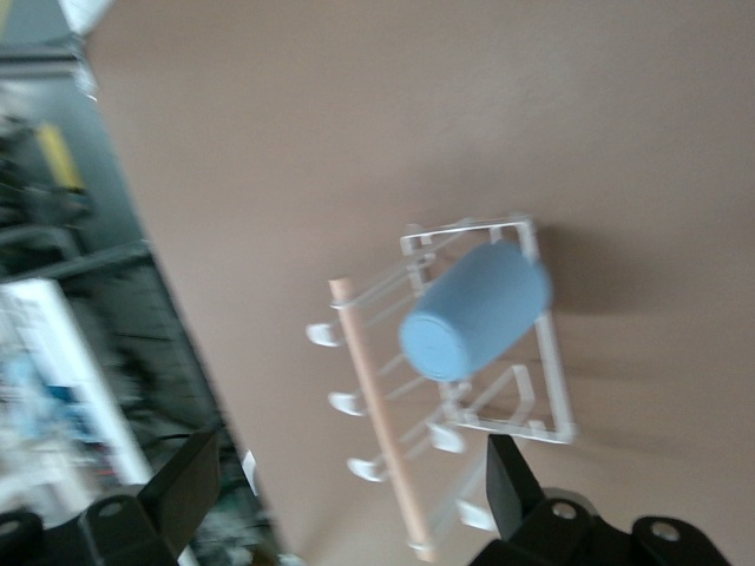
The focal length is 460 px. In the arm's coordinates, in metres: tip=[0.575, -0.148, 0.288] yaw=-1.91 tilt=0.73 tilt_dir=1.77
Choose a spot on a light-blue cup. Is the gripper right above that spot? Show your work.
Light-blue cup: pixel (474, 313)
Going straight down, the gripper lands at: (585, 240)
Offset right in the image: about -0.025 m
Offset up in the image: about -0.011 m
Image right, in the arm's axes = (cos(yaw), sin(yaw)) = (cos(-1.91), sin(-1.91)) = (-0.333, -0.943)
Image up, in the arm's axes = (-sin(yaw), cos(yaw)) = (0.943, -0.333)
Move = offset right * image right + offset up * image up = -0.025 * (-0.333, -0.943) + (-0.011) * (0.943, -0.333) = (-0.002, 0.027) m
New position = tip + move = (0.575, -0.148) + (-0.002, 0.027) = (0.573, -0.121) m
Length of the move = sqrt((-0.002)^2 + 0.027^2) = 0.027 m
Lined up (within 0.02 m)? 0.027 >= 0.02, so no
